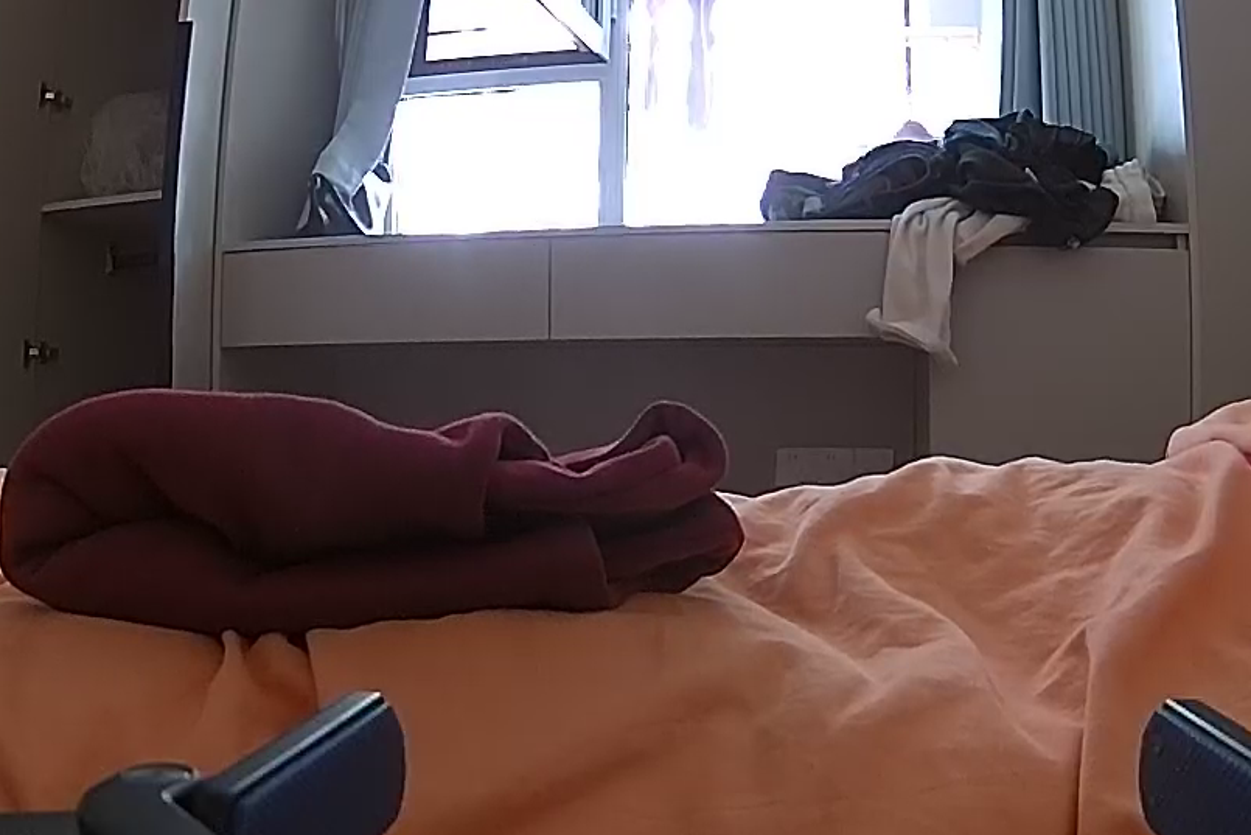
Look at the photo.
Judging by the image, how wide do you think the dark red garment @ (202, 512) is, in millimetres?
Somewhere near 60 millimetres.
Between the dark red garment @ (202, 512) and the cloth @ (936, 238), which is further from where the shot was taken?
The more distant is the cloth.
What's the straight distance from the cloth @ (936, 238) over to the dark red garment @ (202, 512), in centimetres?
I get 167.9 centimetres.
